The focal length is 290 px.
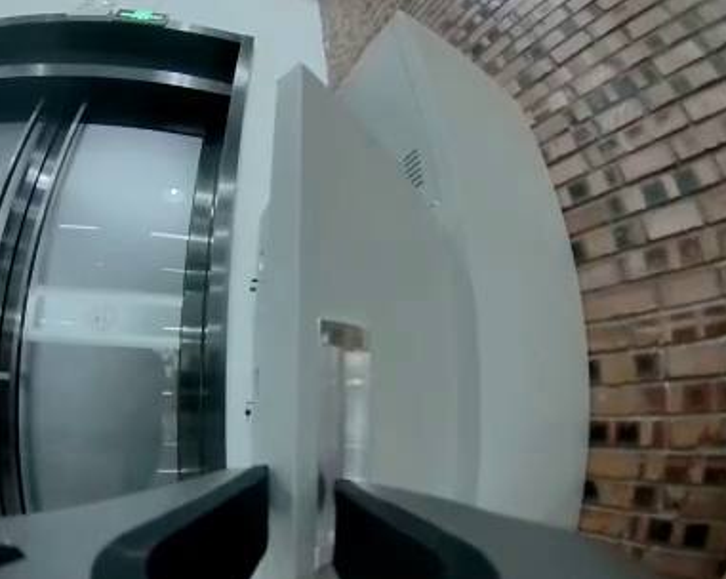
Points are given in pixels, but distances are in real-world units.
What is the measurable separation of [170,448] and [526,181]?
144.1 centimetres

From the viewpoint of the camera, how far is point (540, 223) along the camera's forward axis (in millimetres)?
496

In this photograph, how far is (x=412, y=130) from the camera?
0.413 meters

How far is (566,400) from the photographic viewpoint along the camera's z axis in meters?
0.425

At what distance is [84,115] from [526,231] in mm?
1984

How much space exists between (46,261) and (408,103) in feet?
4.850

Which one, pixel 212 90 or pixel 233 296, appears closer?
pixel 233 296

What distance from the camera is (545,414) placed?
367mm

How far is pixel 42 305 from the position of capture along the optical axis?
75.3cm

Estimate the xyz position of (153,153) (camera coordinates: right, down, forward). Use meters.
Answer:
(-1.055, -0.760, 1.210)

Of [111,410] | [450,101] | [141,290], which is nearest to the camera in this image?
[450,101]

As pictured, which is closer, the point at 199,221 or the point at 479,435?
the point at 479,435

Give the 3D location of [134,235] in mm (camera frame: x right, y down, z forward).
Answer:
(-1027, -283, 1063)

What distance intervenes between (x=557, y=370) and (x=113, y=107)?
6.871 ft

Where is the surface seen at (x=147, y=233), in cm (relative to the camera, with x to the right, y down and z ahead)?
(-97.7, -29.2, 110.1)

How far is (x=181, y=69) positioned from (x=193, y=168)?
786mm

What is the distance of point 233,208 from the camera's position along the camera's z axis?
115.0 cm

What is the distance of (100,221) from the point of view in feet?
3.224

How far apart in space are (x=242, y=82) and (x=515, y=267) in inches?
69.11

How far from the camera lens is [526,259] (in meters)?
0.418

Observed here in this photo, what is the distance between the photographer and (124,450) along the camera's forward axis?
2.608 feet

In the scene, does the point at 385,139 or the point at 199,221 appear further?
the point at 199,221

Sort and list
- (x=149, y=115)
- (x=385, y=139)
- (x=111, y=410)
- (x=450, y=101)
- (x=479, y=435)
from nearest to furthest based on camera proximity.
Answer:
(x=479, y=435), (x=450, y=101), (x=385, y=139), (x=111, y=410), (x=149, y=115)
